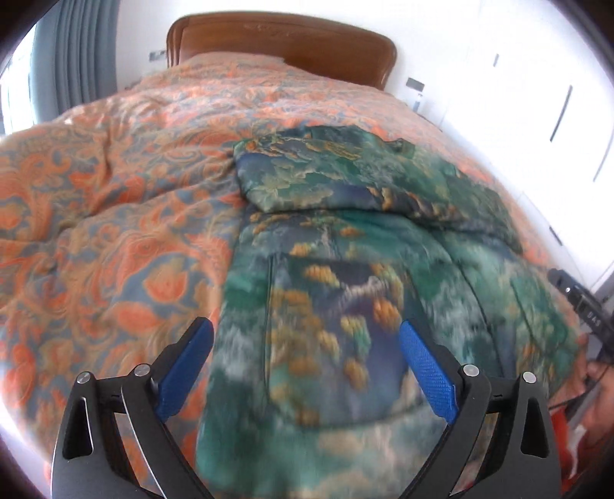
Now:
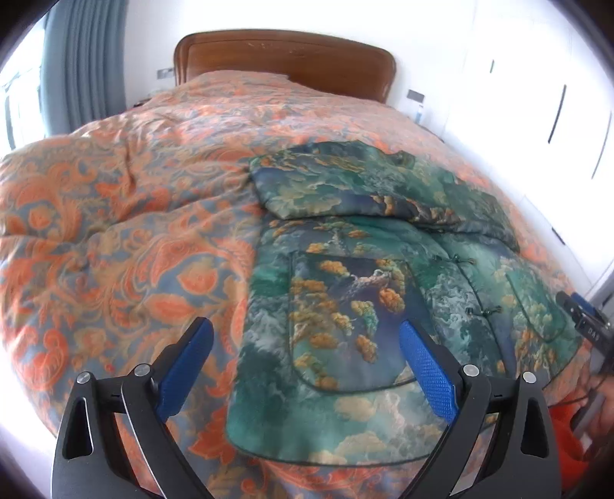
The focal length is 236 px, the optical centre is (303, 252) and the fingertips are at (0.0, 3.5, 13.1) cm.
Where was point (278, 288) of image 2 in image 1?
[254, 300]
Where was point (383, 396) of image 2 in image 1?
[373, 430]
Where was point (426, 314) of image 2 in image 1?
[426, 327]
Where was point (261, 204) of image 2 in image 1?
[242, 194]
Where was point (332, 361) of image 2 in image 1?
[315, 391]
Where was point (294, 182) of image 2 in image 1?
[281, 170]
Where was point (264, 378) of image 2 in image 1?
[236, 410]
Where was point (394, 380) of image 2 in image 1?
[386, 411]
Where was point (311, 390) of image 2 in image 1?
[290, 425]
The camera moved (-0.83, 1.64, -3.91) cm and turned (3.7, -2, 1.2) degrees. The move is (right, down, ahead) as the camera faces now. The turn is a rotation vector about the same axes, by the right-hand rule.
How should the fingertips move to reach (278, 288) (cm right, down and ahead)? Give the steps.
Match in image 1: (254, 300)
Lens distortion: small
Corrected for the turn = (254, 300) rotated by (-3.7, 2, -1.2) degrees = (263, 317)
Parallax in y = 317 - 288 = 29 px
Pixels from centre = 317 - 252 = 65 px
Depth = (focal length * move down - pixels from centre * move ahead) / parallax = (236 * 1.64 - 65 * (-3.91)) / 29 = (387.04 - (-254.15)) / 29 = 641.19 / 29 = 22.1 cm
Right of the camera = (x - centre x) * depth / focal length = (278 - 303) * 22.1 / 236 = -2.3 cm
Down from the camera = (y - centre y) * depth / focal length = (288 - 252) * 22.1 / 236 = 3.4 cm
Offset = (right, down, depth) - fingertips = (-2.3, 3.4, 22.1) - (0.0, 3.5, 13.1) = (-2.3, -0.1, 9.0) cm
Is that point where the fingertips would close? no
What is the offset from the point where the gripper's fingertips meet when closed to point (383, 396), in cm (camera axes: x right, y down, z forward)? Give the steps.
Match in image 1: (373, 430)
Lens distortion: too large to triangulate
Depth: about 14.9 cm
Right of the camera: about 6.2 cm
Down from the camera: about 11.0 cm
Offset = (right, down, depth) - fingertips = (6.2, 11.0, 14.9) - (0.0, 3.5, 13.1) = (6.2, 7.5, 1.8) cm
Is that point where the fingertips would close? no
